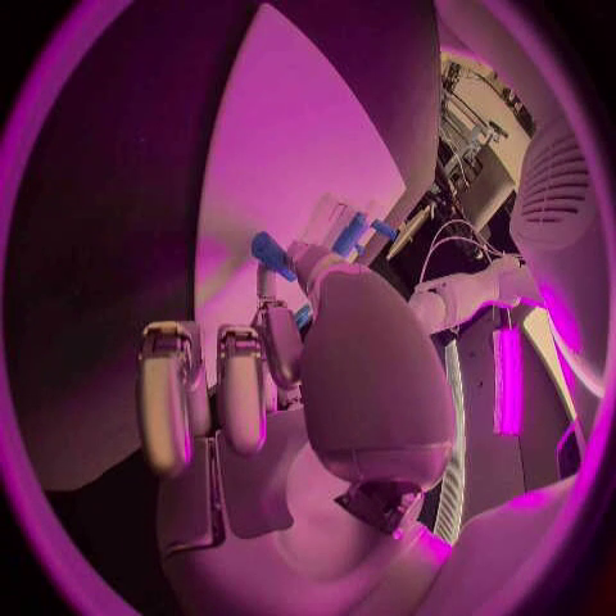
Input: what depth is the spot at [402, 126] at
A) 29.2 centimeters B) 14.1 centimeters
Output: B
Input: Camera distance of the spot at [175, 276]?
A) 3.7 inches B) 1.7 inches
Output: A
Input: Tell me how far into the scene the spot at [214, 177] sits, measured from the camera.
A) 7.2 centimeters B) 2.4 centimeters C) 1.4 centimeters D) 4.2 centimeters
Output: A
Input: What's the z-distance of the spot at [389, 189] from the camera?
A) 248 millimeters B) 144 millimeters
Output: A
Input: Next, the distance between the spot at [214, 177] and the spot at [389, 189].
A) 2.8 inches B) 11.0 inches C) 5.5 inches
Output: B
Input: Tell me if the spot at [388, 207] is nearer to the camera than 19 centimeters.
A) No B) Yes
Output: A
